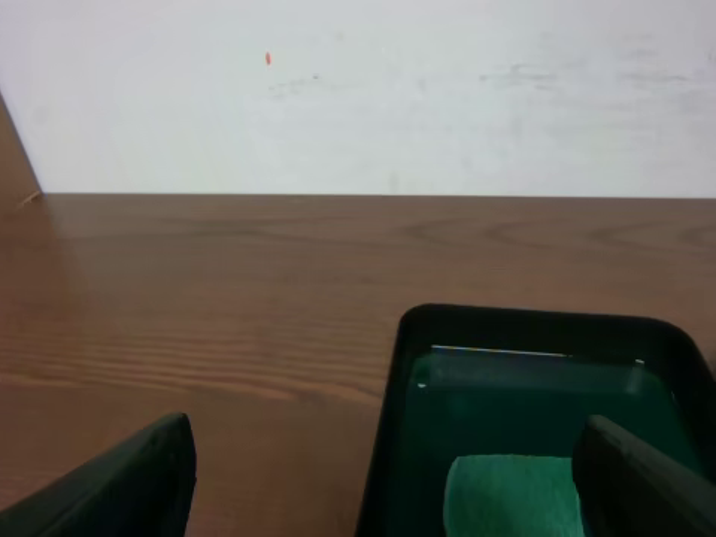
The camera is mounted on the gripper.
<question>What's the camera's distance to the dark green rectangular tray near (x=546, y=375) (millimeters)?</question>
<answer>324 mm.</answer>
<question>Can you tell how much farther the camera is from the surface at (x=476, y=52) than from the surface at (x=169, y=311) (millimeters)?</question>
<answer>86 mm.</answer>
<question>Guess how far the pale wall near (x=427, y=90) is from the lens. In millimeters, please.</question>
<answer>543 mm.</answer>
